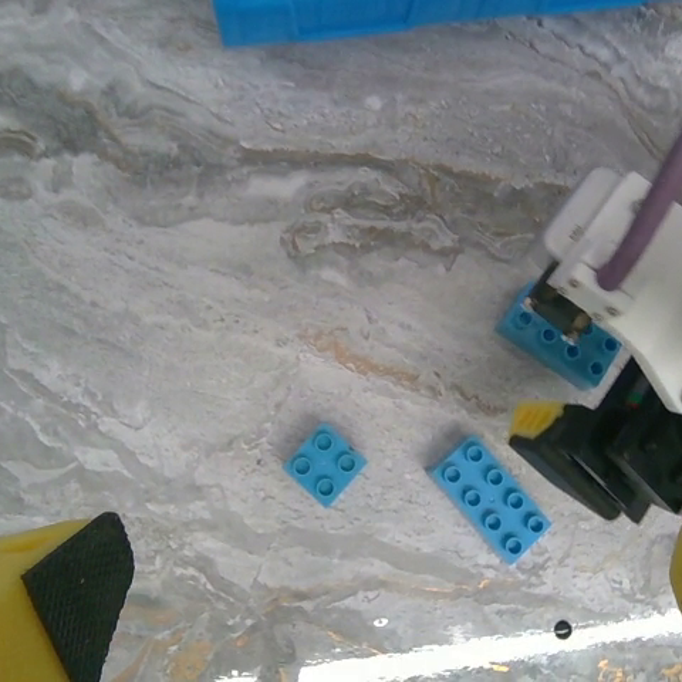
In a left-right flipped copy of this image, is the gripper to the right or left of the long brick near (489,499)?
Right.
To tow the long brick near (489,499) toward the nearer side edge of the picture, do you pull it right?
Yes.
